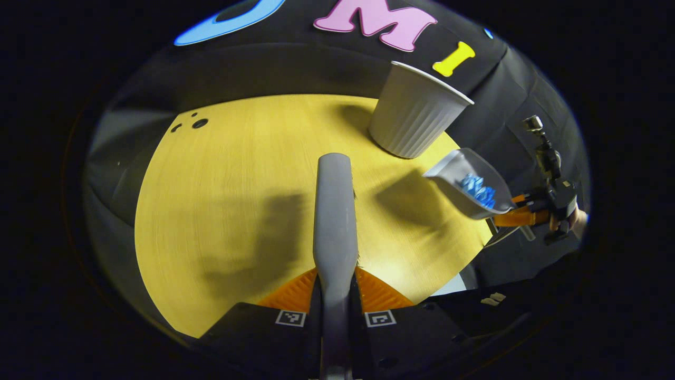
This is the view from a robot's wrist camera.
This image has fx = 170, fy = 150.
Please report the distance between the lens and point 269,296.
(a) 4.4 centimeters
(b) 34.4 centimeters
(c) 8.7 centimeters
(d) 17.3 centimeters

(c) 8.7 centimeters

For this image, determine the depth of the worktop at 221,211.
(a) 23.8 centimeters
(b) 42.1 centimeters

(a) 23.8 centimeters

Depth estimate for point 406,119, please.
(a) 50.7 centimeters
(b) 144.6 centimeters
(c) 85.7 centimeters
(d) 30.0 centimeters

(d) 30.0 centimeters

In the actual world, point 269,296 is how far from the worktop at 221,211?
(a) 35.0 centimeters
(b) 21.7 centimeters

(b) 21.7 centimeters

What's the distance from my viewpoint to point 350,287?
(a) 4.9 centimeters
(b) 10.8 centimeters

(b) 10.8 centimeters

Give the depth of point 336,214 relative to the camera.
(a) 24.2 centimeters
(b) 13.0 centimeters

(b) 13.0 centimeters

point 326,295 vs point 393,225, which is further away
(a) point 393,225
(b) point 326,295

(a) point 393,225

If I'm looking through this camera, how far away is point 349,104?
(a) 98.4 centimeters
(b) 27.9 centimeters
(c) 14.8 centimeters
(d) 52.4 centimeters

(d) 52.4 centimeters

